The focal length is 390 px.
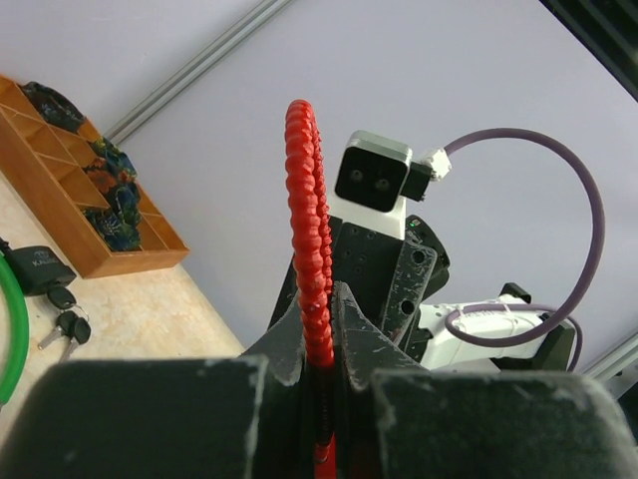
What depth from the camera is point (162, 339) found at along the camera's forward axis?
22.06 inches

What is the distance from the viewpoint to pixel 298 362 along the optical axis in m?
0.08

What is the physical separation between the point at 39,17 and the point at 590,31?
8.426 feet

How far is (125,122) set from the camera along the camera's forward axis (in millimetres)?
864

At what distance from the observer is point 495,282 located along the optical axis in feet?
2.60

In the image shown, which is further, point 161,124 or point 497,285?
point 161,124

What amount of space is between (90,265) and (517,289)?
54.9 centimetres

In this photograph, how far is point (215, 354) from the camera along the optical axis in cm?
66.6

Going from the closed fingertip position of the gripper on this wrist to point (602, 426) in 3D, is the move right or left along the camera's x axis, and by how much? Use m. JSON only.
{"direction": "right", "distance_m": 0.022}

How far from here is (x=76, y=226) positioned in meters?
0.50

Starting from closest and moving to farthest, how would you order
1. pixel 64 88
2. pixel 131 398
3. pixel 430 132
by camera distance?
pixel 131 398
pixel 64 88
pixel 430 132

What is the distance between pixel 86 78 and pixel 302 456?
842 millimetres

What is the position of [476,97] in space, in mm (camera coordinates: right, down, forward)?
(321, -302, 819)

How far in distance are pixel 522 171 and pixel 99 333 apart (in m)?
0.80

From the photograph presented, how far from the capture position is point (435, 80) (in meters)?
0.83

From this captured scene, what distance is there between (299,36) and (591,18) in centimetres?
208.1

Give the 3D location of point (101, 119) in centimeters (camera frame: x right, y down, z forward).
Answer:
(-47.3, -25.6, 81.9)

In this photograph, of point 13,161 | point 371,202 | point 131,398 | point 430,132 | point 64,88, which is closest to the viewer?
point 131,398

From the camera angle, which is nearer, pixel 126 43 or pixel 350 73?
pixel 126 43

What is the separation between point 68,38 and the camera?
62.3cm

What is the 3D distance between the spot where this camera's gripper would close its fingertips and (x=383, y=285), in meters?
0.10

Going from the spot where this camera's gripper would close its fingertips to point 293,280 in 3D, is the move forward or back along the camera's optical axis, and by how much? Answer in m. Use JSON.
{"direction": "forward", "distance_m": 0.083}

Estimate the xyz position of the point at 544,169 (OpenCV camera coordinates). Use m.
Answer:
(0.455, -0.147, 0.797)

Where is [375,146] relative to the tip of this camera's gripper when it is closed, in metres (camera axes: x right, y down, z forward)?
(0.031, -0.078, 0.094)

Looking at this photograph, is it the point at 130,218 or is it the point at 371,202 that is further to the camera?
the point at 130,218

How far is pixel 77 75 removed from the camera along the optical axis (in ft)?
2.27

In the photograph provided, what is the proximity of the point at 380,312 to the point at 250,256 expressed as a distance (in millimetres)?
638
